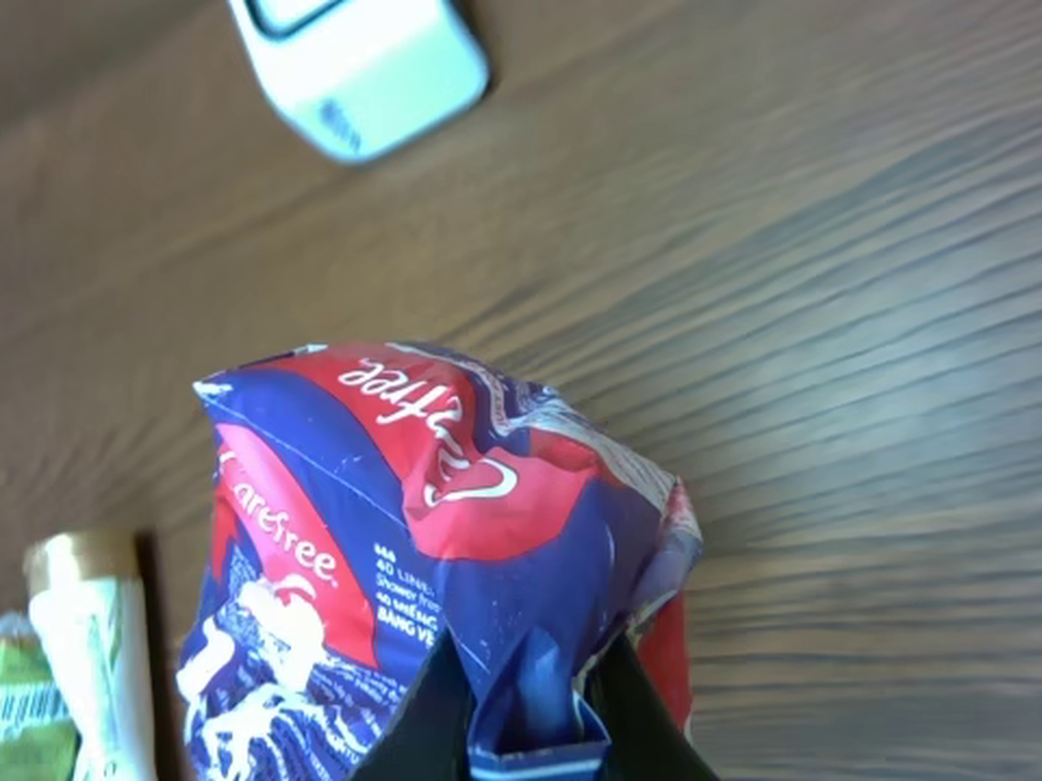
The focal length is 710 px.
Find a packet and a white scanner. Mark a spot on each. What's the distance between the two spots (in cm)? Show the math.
Packet: at (439, 517), depth ≈ 8.9 cm
White scanner: at (372, 68), depth ≈ 30.0 cm
Offset in the image plane ≈ 16.3 cm
Depth offset = 30.0 - 8.9 = 21.1 cm
Distance = sqrt(offset in the image plane^2 + depth offset^2) = sqrt(16.3^2 + 21.1^2) = 26.7 cm
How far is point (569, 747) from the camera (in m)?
0.068
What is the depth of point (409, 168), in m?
0.338
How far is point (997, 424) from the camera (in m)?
0.216
